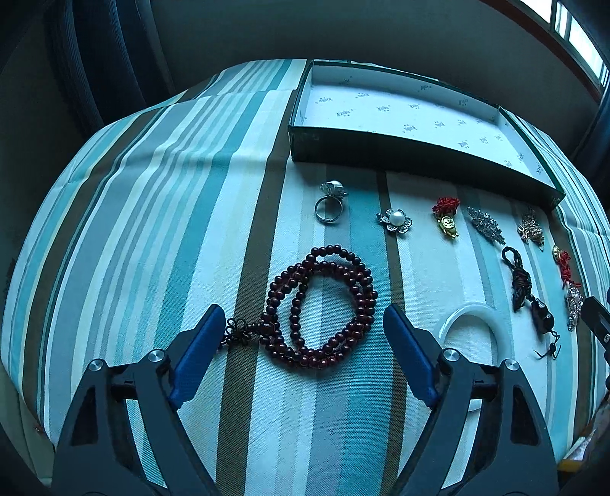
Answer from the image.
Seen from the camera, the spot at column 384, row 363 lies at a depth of 11.2 centimeters.
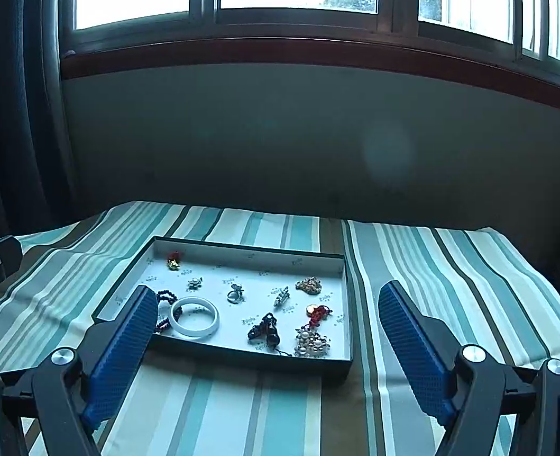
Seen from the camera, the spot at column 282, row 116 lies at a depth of 84.9 centimeters.
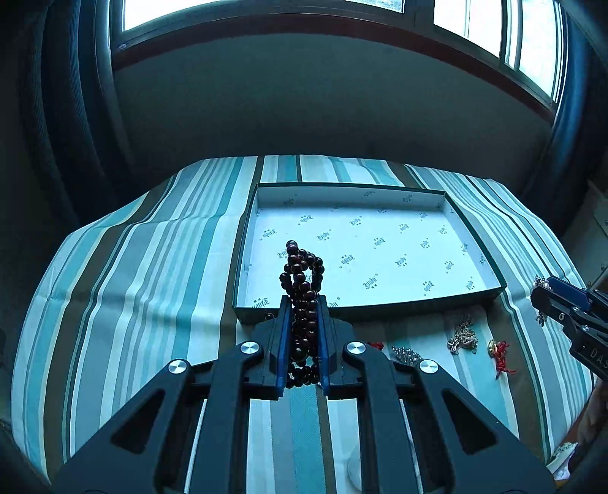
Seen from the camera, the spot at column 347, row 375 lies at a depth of 6.7 centimeters.
